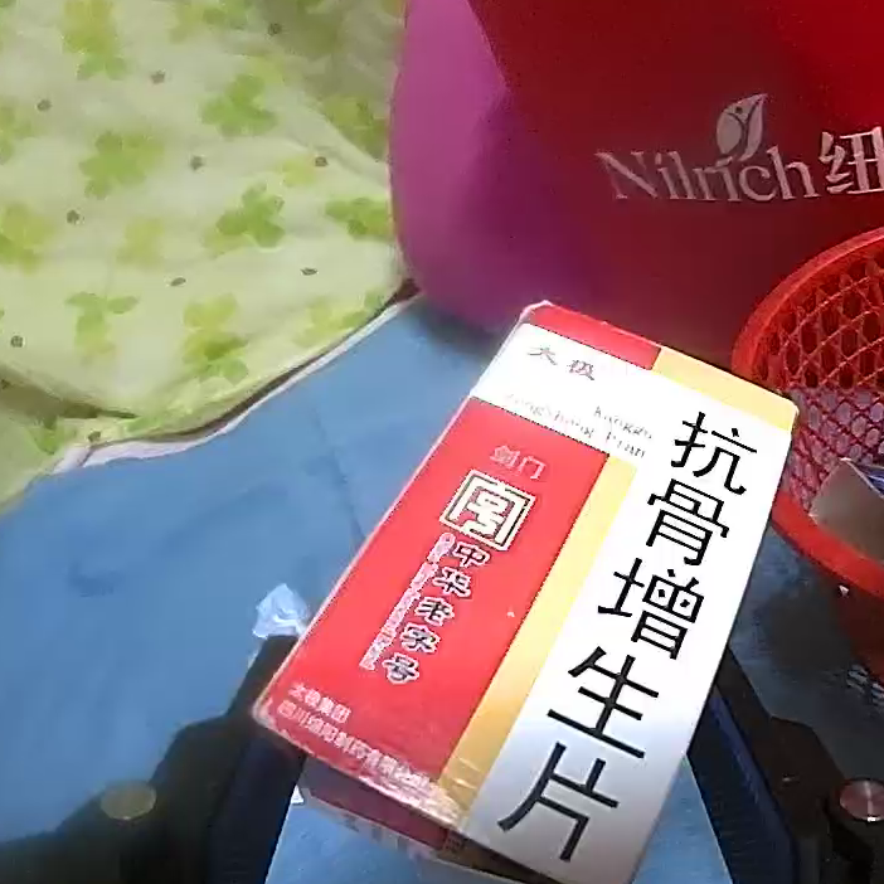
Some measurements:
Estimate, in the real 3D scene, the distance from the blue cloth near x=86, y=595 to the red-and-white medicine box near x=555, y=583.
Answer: 75 centimetres.
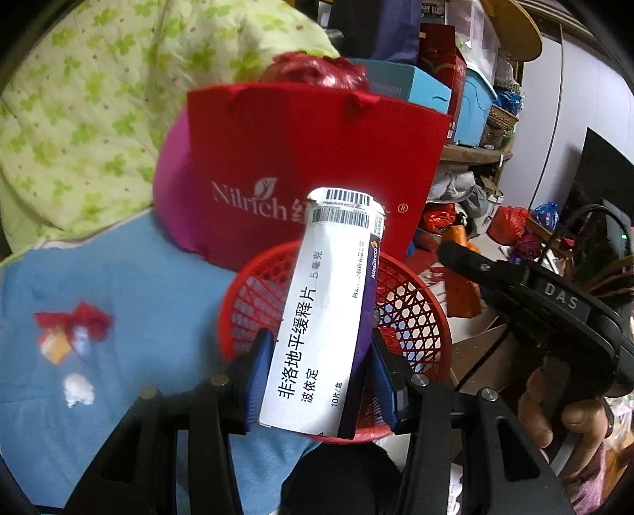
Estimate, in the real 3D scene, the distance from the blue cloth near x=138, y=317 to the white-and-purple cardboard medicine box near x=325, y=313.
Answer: 40 centimetres.
